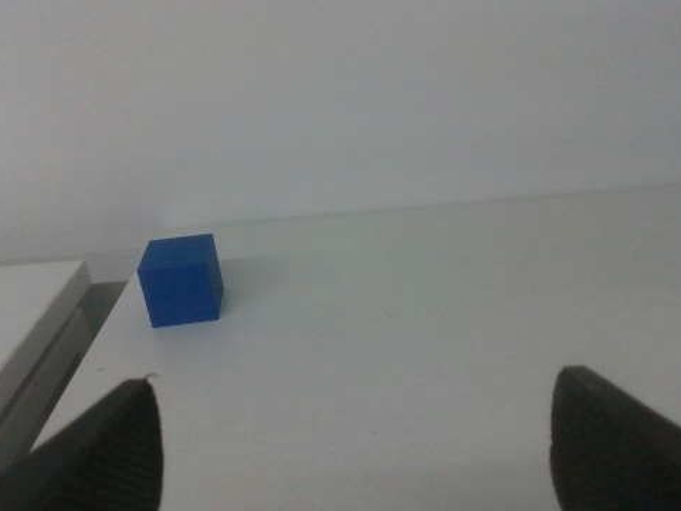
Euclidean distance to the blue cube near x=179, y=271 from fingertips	36.4 centimeters
